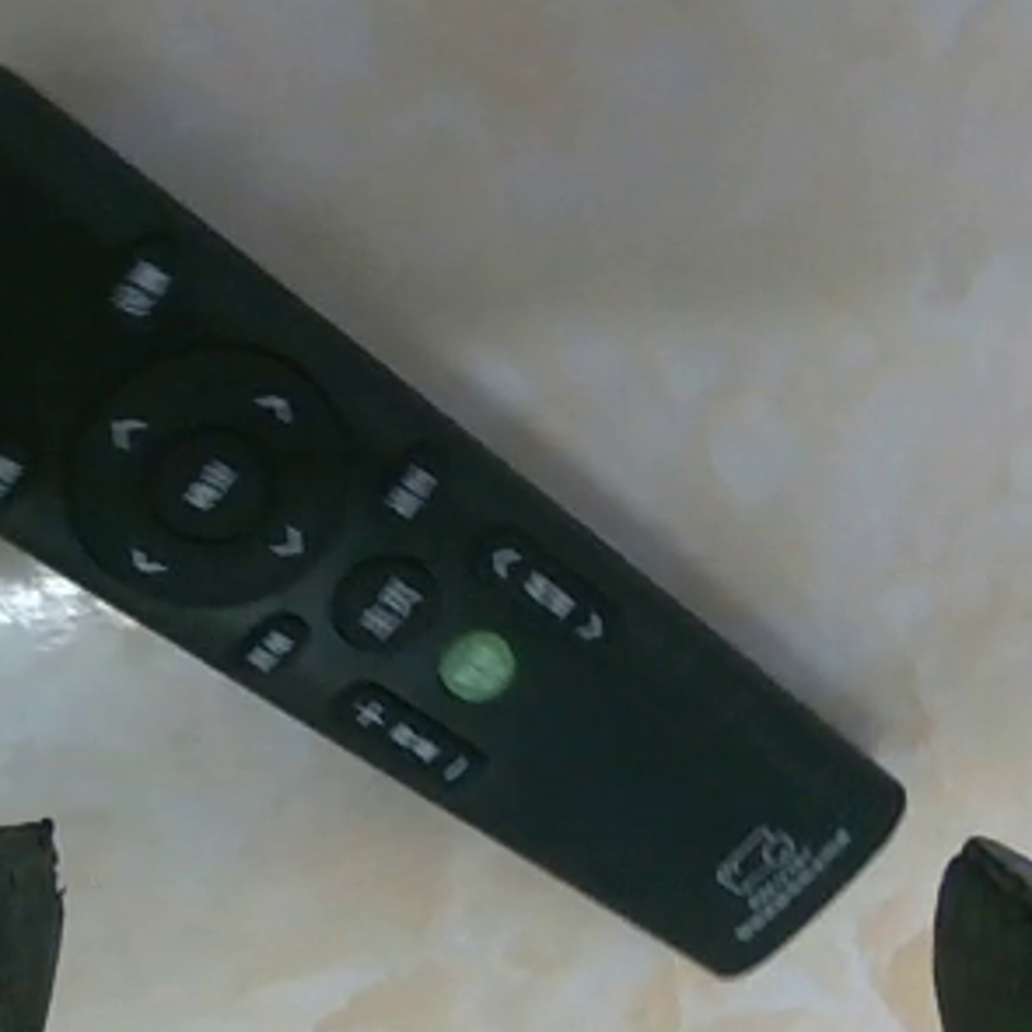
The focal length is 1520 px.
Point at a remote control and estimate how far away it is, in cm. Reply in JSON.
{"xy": [57, 358], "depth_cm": 14.9}
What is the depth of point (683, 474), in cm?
19.1
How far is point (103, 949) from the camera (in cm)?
20.4
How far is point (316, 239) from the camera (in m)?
0.163
